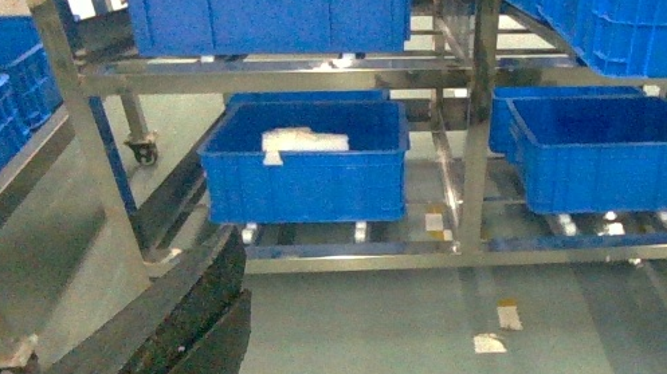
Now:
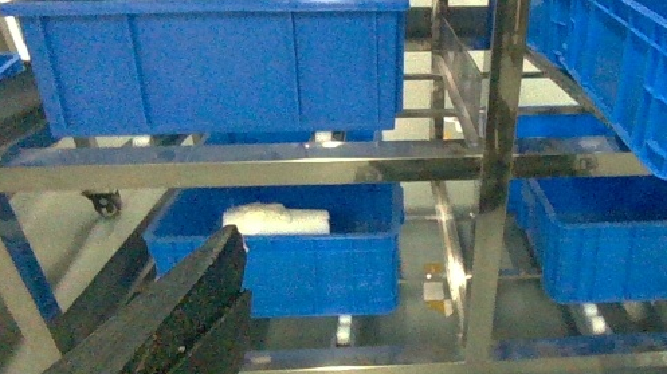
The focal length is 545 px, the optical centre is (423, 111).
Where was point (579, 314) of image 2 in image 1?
[554, 221]
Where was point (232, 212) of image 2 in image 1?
[270, 132]
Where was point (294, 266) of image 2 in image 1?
[320, 177]
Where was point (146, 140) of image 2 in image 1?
[212, 58]
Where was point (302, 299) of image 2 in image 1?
[326, 207]
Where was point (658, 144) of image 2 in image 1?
[601, 51]
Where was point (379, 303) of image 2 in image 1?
[388, 211]
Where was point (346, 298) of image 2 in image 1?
[362, 205]
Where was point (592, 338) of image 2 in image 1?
[564, 238]
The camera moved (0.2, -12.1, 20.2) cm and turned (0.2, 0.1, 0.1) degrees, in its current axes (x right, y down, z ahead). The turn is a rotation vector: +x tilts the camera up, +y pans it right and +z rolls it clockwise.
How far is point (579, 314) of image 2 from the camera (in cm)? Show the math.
In image 1: (554, 221)
Lens distortion: small
With the camera's turn undone = (554, 221) rotated by (-0.2, -0.1, -0.1) degrees = (553, 223)
Shift in y = 223 − 314 = -91 px
Pixels from centre = 223 − 111 = 112 px
Depth = (focal length × move down − pixels from centre × move ahead) ÷ shift = (545 × (-12.1) − 112 × 20.2) ÷ (-91) = (-6594.5 − 2262.4) ÷ (-91) = -8856.9 ÷ (-91) = 97.3 cm
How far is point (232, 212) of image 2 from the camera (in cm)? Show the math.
In image 1: (270, 132)
Lens distortion: small
With the camera's turn undone = (270, 132) rotated by (-0.2, -0.1, -0.1) degrees = (269, 134)
Shift in y = 134 − 212 = -78 px
Pixels from centre = 134 − 111 = 23 px
Depth = (focal length × move down − pixels from centre × move ahead) ÷ shift = (545 × (-12.1) − 23 × 20.2) ÷ (-78) = (-6594.5 − 464.6) ÷ (-78) = -7059.1 ÷ (-78) = 90.5 cm
